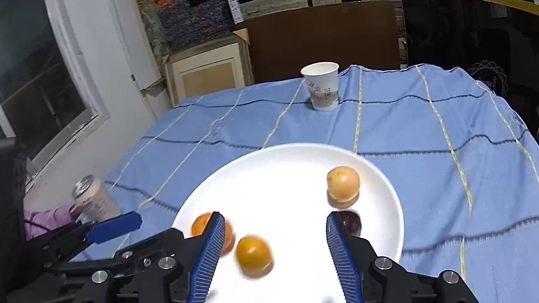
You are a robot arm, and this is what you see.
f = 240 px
* **the orange-yellow fruit at (343, 180) width across:** 4 centimeters.
* **the plate depth:** 31 centimeters.
* **camera-to-orange-yellow fruit at (343, 180) distance:** 25 centimeters.
